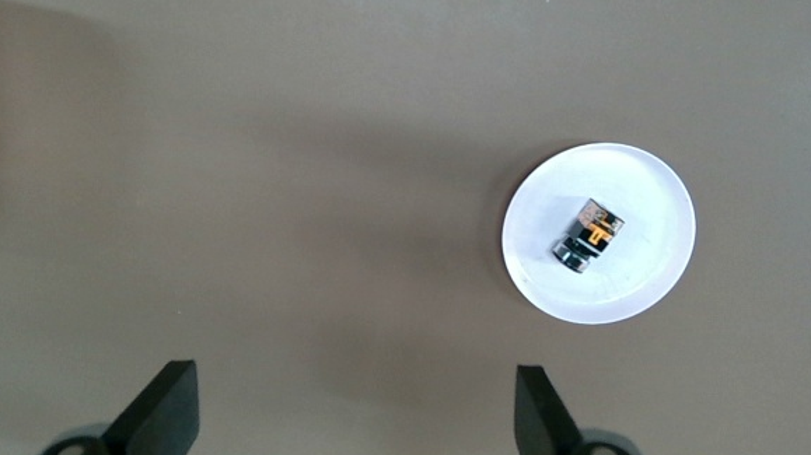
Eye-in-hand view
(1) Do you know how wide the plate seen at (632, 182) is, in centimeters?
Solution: It's about 18.6 centimeters across.
